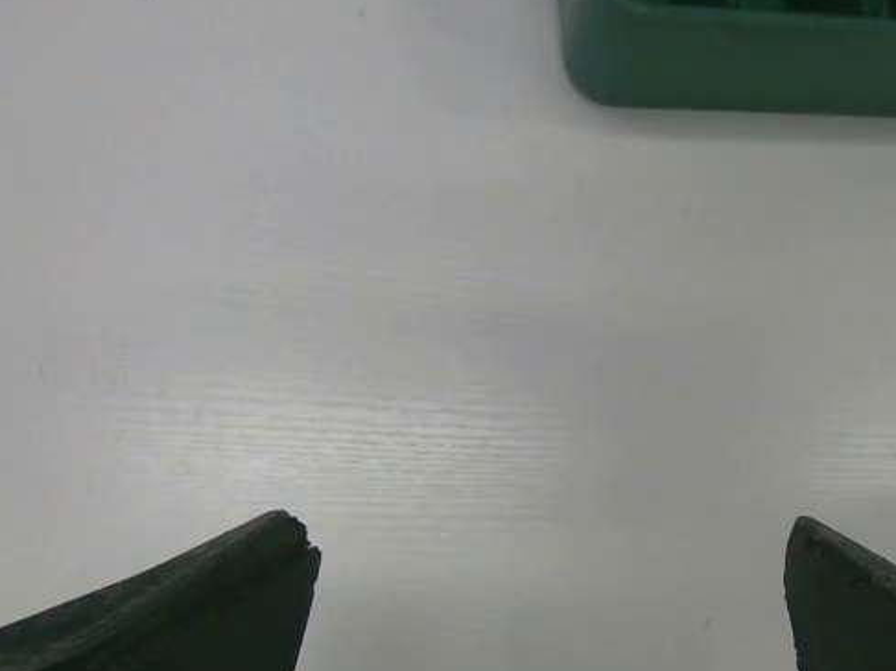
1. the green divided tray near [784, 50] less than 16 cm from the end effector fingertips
Nope
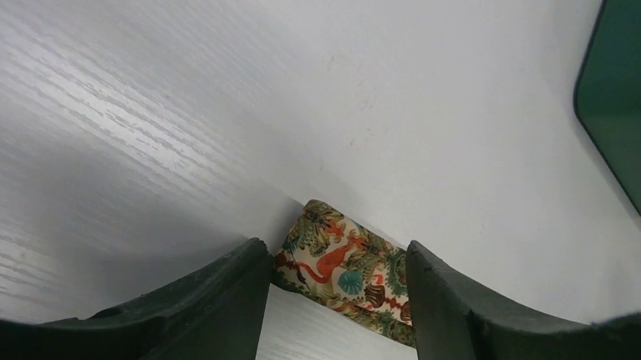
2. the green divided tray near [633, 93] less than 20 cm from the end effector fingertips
Nope
